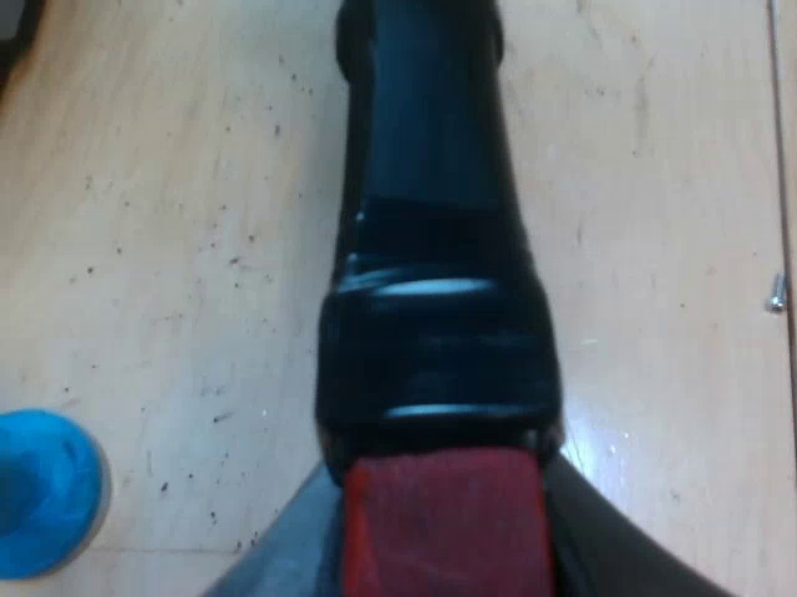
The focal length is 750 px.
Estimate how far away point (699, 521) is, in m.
0.22
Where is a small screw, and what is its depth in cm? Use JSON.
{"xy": [776, 296], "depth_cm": 24.3}
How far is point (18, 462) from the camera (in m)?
0.21
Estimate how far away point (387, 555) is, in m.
0.08
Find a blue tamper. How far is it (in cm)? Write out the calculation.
Position in the image: (44, 491)
Edges: (55, 413), (55, 570)
Size in the image = 570 - 413 = 157 px
Actual size ~ 4.6 cm
Distance = focal length * actual size / size in the image = 750 * 4.6 / 157 = 22.0 cm
